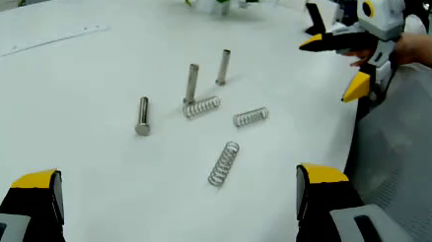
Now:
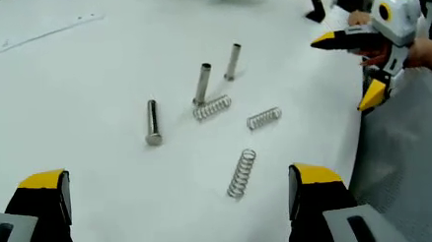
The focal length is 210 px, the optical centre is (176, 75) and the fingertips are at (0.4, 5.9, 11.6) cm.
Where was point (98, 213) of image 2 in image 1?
[89, 208]
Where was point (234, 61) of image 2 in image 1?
[224, 66]
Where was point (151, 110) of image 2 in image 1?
[143, 105]
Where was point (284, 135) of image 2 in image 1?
[271, 132]
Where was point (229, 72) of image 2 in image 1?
[220, 77]
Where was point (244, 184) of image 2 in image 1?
[225, 173]
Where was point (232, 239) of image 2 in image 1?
[214, 228]
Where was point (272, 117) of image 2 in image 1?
[259, 116]
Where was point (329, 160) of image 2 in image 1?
[317, 157]
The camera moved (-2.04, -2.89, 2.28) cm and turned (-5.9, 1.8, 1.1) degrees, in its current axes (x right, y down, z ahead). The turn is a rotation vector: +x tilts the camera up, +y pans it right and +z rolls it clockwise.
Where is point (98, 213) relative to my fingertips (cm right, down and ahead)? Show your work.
Same point in image 1: (89, 208)
Lens distortion: too large to triangulate
Estimated depth ≈ 14.4 cm
Right of the camera ≈ -6.8 cm
Down from the camera ≈ 12.1 cm
From the fingertips = (right, down, depth) - fingertips = (-6.8, 12.1, 14.4) - (0.4, 5.9, 11.6) = (-7.2, 6.2, 2.8) cm
Would closing now pinch that exact spot? no
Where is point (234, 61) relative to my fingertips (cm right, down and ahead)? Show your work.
Same point in image 1: (224, 66)
Lens distortion: small
With the camera's turn undone = (224, 66) rotated by (5.9, -1.8, -1.1) degrees = (217, 43)
Parallax in y = 43 - 61 = -18 px
Pixels from centre = 43 - 75 = -32 px
Depth = (focal length × move down - pixels from centre × move ahead) / parallax = (210 × (-2.89) - (-32) × 2.28) / (-18) = (-606.9 - (-72.96)) / (-18) = -533.94 / (-18) = 29.7 cm
Right of the camera ≈ 8.4 cm
Down from the camera ≈ -2.0 cm
From the fingertips = (right, down, depth) - fingertips = (8.4, -2.0, 29.7) - (0.4, 5.9, 11.6) = (8.0, -7.9, 18.1) cm
Would closing now pinch that exact spot? no
